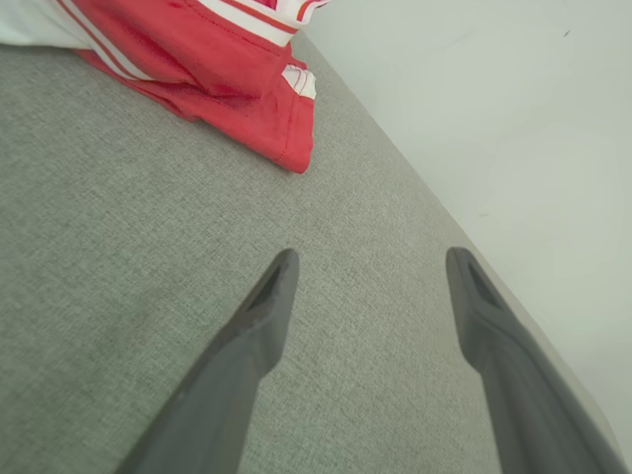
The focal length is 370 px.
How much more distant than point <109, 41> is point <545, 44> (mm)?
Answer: 311 mm
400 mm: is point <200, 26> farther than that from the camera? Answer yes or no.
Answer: no
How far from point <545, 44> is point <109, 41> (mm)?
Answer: 553 mm
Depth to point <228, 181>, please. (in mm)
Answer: 207 mm
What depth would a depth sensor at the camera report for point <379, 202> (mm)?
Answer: 306 mm
